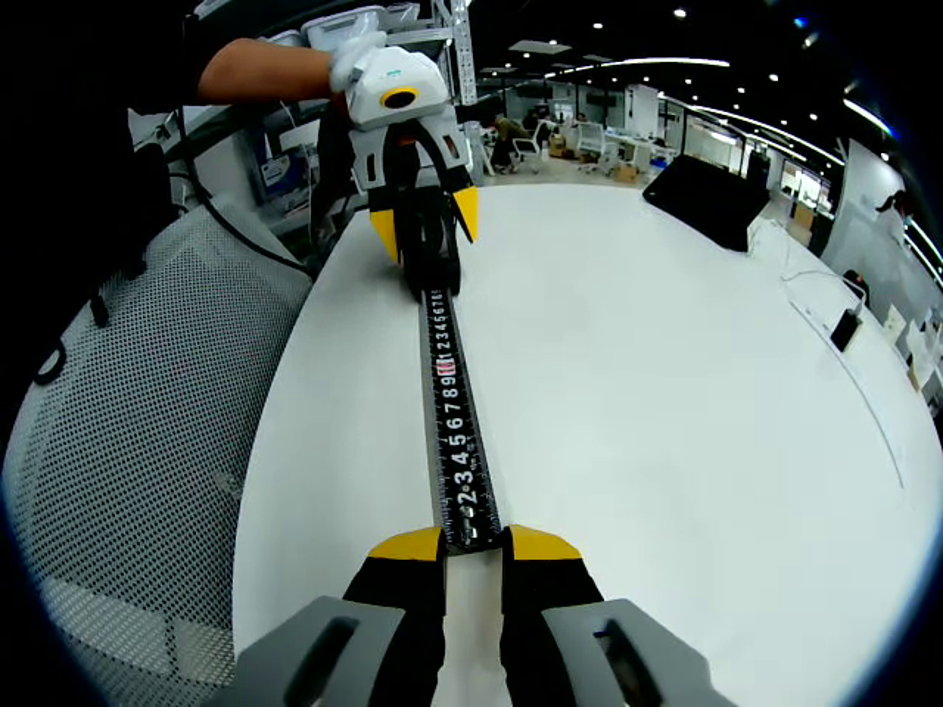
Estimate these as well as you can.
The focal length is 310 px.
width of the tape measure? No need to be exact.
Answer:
2 centimeters
